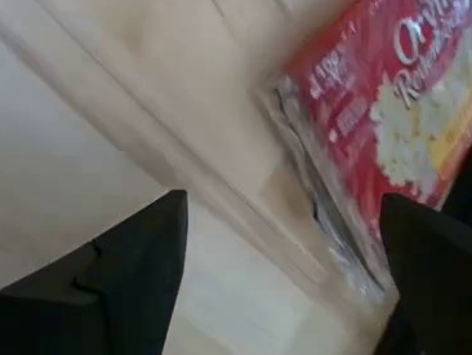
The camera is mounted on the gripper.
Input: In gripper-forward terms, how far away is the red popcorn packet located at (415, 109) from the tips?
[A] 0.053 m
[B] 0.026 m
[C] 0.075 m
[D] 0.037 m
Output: [C] 0.075 m
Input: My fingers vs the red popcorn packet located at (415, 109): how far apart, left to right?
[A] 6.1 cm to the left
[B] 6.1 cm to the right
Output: [B] 6.1 cm to the right
